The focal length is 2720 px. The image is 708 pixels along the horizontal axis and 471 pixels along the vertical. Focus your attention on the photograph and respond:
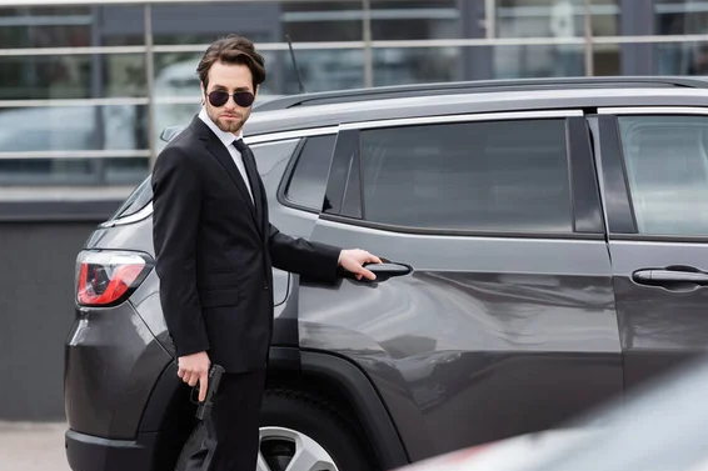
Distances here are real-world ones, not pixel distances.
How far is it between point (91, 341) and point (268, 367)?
62cm

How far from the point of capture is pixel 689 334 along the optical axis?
8.49 metres

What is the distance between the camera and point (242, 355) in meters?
8.06

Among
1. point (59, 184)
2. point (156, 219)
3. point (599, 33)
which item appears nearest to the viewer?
point (156, 219)

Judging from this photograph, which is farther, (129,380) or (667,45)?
(667,45)

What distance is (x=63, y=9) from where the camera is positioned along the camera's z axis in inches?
616

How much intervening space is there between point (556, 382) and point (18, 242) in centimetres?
654

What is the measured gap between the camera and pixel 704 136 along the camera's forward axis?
29.1 ft

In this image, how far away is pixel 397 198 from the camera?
891 centimetres

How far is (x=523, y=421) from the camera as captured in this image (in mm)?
8523

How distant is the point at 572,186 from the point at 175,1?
6400mm

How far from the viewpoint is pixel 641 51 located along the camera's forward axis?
15.9m

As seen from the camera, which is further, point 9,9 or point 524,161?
point 9,9

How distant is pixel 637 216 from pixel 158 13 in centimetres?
717

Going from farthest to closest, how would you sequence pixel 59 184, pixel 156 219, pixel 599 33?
pixel 599 33 → pixel 59 184 → pixel 156 219

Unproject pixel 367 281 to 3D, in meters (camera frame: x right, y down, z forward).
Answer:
(0.04, 0.15, 8.71)

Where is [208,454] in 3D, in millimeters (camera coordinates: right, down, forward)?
(-447, 672, 8335)

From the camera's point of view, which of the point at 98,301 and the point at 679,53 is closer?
the point at 98,301

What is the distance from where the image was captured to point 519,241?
8.73m

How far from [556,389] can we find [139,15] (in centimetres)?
763

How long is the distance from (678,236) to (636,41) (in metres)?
6.65

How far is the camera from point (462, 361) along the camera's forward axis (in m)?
8.57

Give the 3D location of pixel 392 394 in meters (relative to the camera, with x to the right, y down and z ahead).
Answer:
(0.12, 0.50, 8.62)
